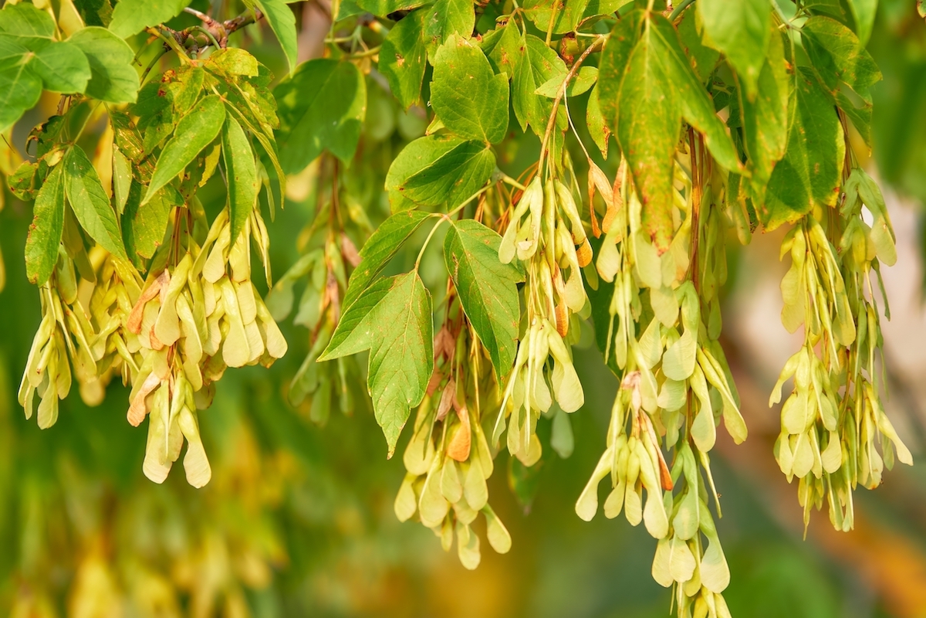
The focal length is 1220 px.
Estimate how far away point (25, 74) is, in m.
0.479
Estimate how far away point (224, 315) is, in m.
0.506
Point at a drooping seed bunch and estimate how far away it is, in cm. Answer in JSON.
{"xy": [152, 250], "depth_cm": 51.3}
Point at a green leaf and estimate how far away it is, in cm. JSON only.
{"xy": [658, 115], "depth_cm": 44.1}
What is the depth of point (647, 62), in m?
0.443
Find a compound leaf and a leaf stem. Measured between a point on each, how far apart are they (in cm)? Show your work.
Compound leaf: pixel (390, 347), depth ≈ 51.9 cm
Leaf stem: pixel (563, 91), depth ≈ 49.3 cm
Difference across the image ≈ 12.6 cm
Depth difference = 51.9 − 49.3 = 2.6 cm
Distance = √(difference across the image² + depth difference²) = √(12.6² + 2.6²) = 12.9 cm
